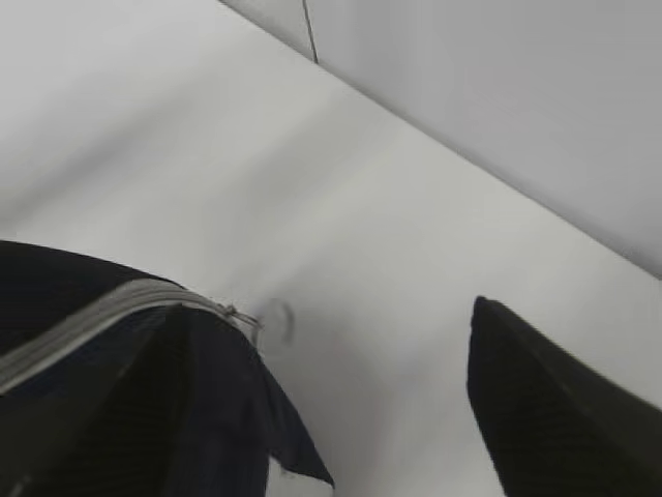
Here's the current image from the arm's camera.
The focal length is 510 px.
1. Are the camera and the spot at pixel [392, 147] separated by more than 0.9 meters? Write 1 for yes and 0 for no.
0
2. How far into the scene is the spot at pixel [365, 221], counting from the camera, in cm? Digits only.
38.0
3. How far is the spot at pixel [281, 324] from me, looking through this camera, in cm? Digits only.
34.9
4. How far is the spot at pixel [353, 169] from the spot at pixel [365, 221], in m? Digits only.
0.051
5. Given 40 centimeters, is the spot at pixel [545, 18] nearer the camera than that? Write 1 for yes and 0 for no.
1
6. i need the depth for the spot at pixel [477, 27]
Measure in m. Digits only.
0.307
